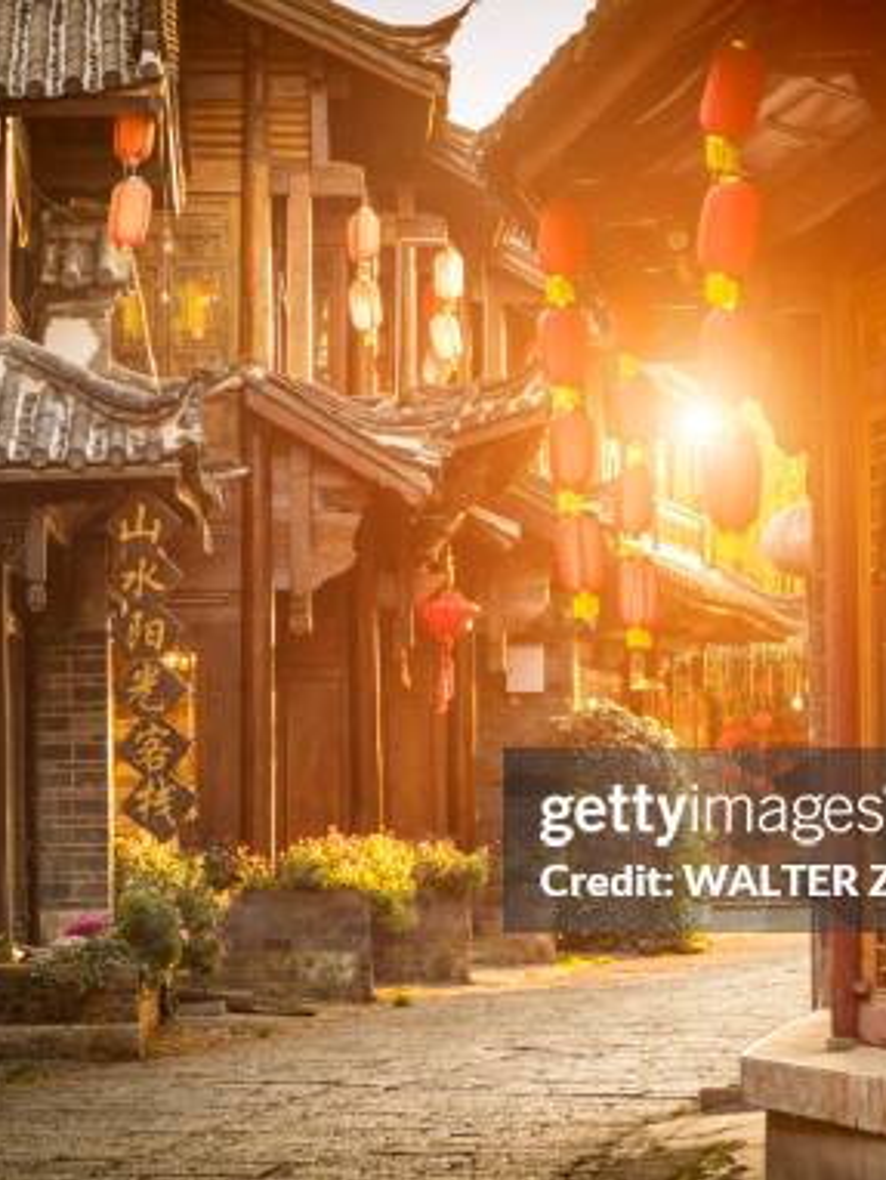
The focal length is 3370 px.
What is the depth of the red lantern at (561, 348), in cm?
1540.6
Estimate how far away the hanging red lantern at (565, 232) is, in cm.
1541.4
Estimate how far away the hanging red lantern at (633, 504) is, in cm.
1684.4
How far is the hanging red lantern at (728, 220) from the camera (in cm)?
1244.5
